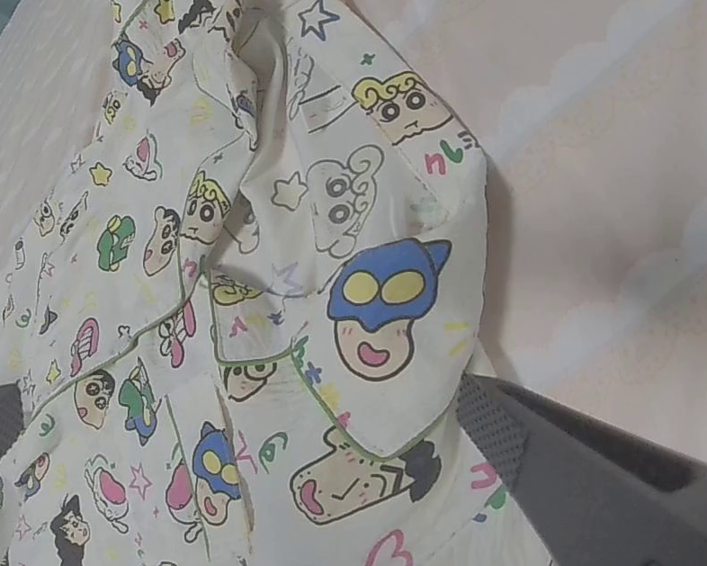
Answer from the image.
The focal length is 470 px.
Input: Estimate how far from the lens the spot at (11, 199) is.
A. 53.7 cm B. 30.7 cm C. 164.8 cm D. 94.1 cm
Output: A
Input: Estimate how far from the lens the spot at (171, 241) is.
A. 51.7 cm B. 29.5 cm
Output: B
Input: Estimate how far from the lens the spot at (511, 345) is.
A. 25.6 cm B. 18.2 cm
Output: B
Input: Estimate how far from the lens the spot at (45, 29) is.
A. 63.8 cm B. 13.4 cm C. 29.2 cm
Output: A
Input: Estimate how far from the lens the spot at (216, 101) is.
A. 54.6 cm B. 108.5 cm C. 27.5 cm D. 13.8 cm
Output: C
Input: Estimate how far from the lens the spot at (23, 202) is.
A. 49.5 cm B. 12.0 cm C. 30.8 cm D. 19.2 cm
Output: A
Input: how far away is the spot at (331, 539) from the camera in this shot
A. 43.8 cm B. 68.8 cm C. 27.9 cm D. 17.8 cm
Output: D
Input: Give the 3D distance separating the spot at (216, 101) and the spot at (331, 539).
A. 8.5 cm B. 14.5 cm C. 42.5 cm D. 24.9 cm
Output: D
